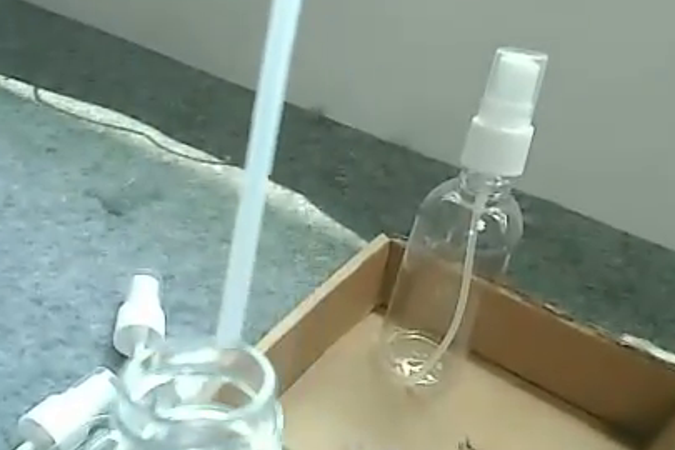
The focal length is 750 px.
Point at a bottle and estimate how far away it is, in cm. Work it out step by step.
Location: (465, 235)
Opposite edges: (398, 382), (545, 55)
Span in the image = sqrt((545 - 398)^2 + (382 - 55)^2) = 359 px
True span ≈ 14.5 cm
Depth = focal length * true span / span in the image = 750 * 14.5 / 359 = 30.3 cm
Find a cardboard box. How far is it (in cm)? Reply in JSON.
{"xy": [584, 422], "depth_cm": 33.3}
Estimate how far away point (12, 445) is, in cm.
30.2
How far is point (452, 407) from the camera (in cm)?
33.4
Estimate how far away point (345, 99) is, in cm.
50.4
